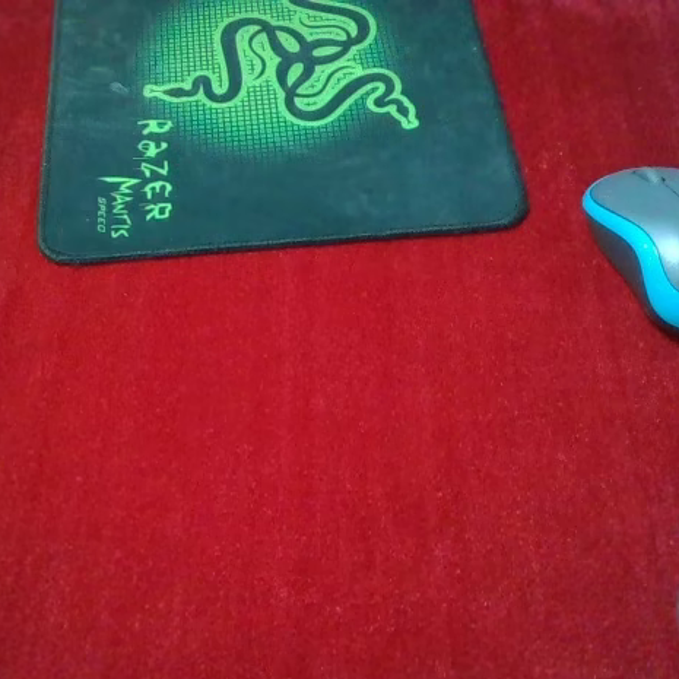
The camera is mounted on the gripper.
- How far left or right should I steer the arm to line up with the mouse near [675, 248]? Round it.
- right: 0.17 m
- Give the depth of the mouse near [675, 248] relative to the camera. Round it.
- 0.38 m
